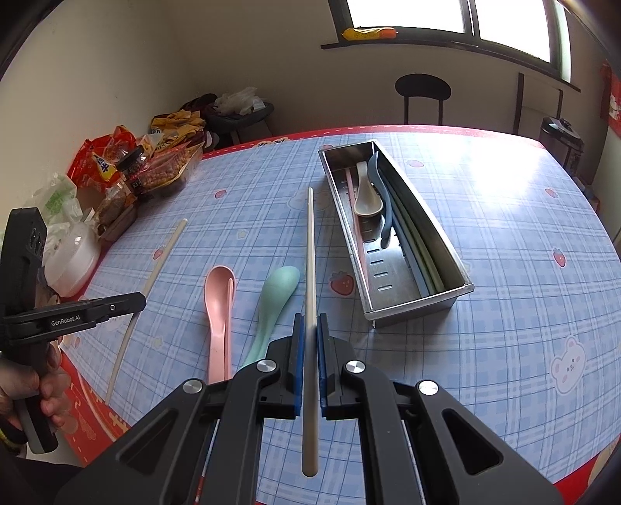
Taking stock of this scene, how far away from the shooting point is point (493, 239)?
228 millimetres

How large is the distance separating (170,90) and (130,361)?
1.293m

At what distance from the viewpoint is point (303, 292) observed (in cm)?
25.1

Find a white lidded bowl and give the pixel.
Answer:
(74,260)

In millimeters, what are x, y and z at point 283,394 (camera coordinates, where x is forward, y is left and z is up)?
(66, 8, -43)

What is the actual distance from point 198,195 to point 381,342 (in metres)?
0.442

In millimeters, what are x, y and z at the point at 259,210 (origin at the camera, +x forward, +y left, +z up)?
(360, 77, 74)

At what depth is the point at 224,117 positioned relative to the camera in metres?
0.899

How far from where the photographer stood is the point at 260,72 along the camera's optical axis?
3.060ft

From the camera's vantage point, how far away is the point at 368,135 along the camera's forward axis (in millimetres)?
446

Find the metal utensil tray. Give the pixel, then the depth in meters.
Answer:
[419,307], 0.168 meters

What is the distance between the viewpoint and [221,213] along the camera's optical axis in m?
0.383

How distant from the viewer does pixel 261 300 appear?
0.246 meters

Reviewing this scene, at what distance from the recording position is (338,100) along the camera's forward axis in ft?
3.329

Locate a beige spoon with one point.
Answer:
[367,198]

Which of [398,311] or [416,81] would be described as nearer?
[398,311]

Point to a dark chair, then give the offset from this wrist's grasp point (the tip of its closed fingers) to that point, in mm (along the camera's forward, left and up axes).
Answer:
(423, 93), offset (626, -490, 741)

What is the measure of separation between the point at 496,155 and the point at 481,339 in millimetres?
377

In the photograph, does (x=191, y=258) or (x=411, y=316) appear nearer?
(x=411, y=316)

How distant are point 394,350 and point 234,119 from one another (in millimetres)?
1094

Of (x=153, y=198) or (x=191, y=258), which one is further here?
(x=153, y=198)
